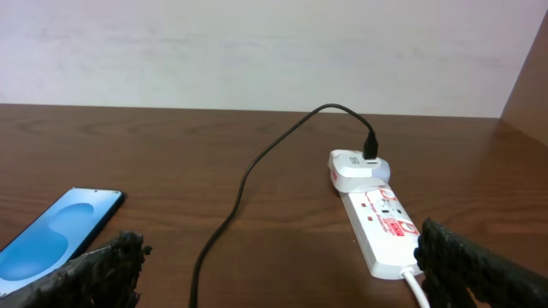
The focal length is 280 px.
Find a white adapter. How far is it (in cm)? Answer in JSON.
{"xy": [385, 230], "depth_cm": 29.4}
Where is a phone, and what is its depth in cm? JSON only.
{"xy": [57, 236], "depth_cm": 28.8}
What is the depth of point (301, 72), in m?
0.579
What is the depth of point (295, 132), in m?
0.538
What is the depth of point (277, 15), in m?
0.523
